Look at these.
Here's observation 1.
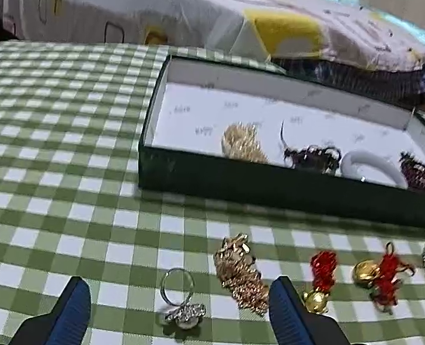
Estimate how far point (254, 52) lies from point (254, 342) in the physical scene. 0.532 m
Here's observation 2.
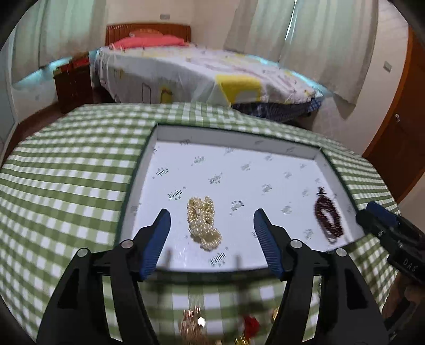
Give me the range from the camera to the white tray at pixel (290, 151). 0.300 m
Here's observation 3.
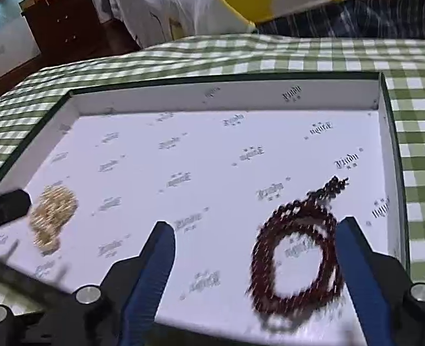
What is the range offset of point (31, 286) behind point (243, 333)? 0.057 m
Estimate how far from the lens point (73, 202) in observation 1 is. 0.220 m
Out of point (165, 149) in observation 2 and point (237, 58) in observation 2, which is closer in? Point (165, 149) in observation 2
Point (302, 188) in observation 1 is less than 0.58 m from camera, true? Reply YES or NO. YES
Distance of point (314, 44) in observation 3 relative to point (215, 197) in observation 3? 0.283 m
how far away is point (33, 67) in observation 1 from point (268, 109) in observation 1 0.294 m
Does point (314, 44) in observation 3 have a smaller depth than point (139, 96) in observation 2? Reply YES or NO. YES
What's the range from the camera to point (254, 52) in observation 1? 0.604 m
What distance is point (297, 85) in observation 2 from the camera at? 1.006 m
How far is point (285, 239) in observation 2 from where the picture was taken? 0.079 m
